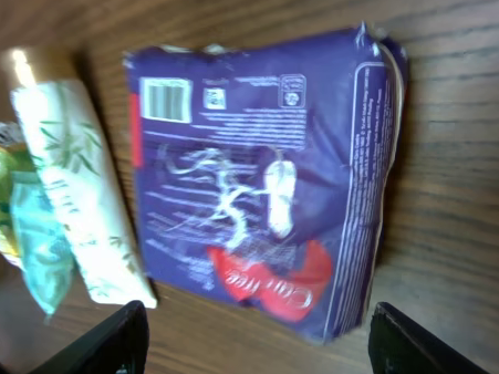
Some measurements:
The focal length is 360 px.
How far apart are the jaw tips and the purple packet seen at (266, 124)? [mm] 75 mm
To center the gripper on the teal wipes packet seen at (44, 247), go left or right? left
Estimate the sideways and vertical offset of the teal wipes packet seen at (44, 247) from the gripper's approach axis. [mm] 170 mm left; 88 mm down
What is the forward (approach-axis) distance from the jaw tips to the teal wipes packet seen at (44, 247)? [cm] 17 cm
